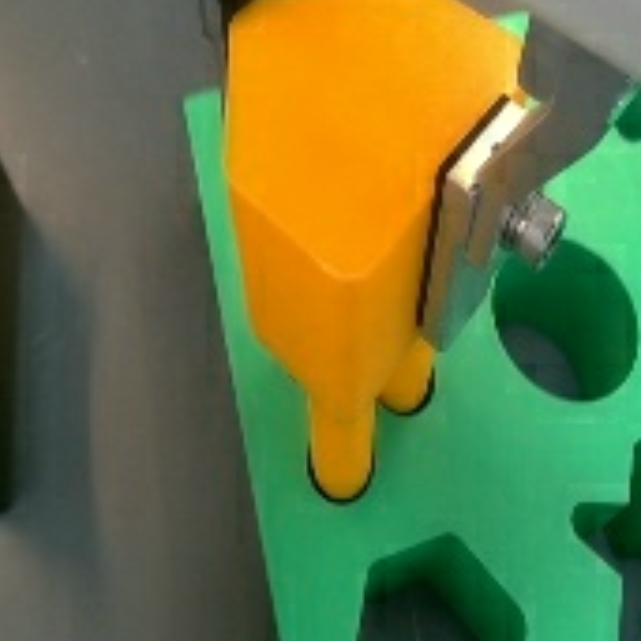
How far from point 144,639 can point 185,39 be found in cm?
24.5

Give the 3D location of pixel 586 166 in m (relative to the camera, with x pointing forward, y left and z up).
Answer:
(0.241, -0.110, 0.048)

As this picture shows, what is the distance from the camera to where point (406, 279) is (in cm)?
12.2

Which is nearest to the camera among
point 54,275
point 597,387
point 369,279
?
point 369,279

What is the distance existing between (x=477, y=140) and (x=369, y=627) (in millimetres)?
153

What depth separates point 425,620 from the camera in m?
0.220

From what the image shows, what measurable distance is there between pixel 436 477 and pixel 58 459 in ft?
0.512

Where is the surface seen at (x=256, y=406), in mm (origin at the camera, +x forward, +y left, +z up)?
(198, 22, -22)

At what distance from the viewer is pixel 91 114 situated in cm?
31.5

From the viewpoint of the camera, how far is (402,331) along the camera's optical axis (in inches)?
5.37

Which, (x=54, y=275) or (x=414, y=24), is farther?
(x=54, y=275)

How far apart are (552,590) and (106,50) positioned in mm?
306

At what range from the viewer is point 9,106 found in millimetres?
316

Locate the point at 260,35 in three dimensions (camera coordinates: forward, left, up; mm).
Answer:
(140, 14, 51)

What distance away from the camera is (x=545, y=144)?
9.8 cm

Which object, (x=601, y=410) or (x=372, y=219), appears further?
(x=601, y=410)

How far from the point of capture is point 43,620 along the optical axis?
21.7 cm

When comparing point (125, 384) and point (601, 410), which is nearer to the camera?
point (601, 410)

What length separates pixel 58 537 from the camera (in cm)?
22.9

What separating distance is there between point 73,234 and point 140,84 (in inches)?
3.16

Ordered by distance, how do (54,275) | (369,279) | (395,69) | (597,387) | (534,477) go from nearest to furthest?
(369,279)
(395,69)
(534,477)
(597,387)
(54,275)

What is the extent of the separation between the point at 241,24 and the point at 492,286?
131 mm

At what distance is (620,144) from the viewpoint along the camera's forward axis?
0.810ft
